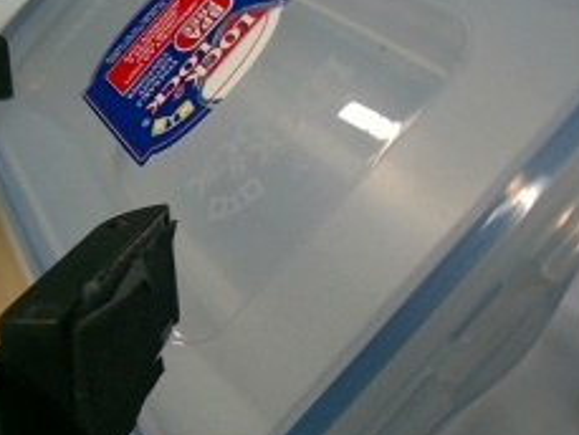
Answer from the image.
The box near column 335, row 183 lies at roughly 10 centimeters from the camera.
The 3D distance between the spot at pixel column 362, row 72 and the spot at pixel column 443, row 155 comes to 3 centimeters.
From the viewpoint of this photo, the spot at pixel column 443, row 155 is 9 centimeters away.
